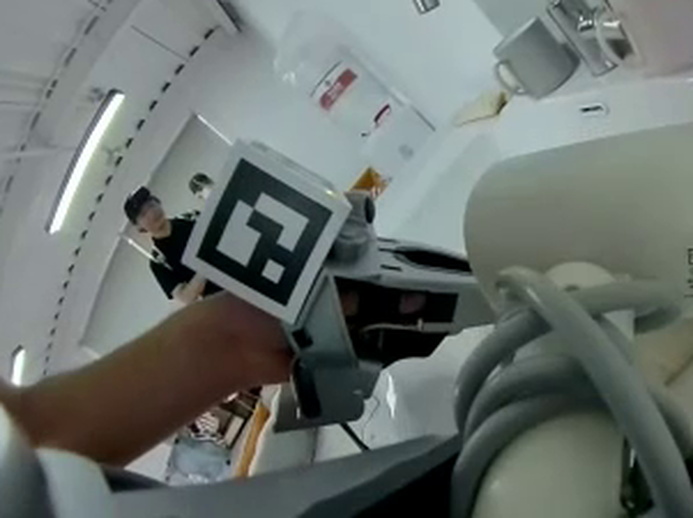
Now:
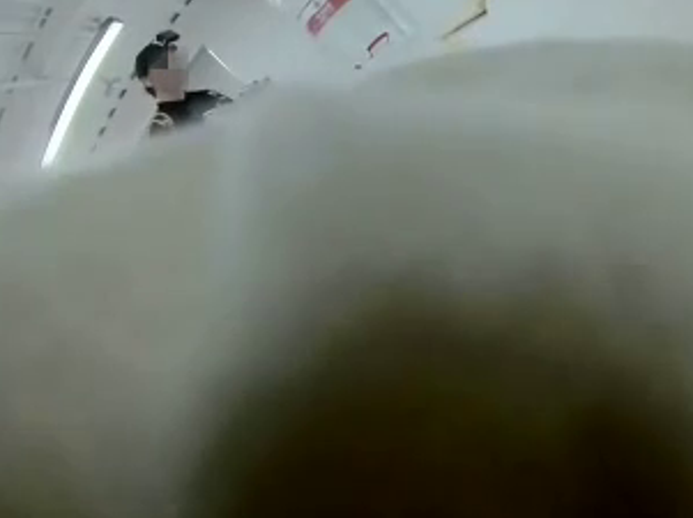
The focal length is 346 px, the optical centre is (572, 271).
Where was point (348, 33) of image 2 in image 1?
[356, 107]
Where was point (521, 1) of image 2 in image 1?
[525, 117]
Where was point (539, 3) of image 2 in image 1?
[537, 120]
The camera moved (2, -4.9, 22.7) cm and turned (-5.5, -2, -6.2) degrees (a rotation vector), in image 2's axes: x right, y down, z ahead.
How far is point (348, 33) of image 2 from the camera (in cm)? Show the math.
In image 1: (356, 107)
Lens distortion: too large to triangulate
Estimated depth ≈ 96.8 cm
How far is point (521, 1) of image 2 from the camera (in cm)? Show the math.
In image 1: (525, 117)
Lens distortion: too large to triangulate
Estimated depth ≈ 27.5 cm
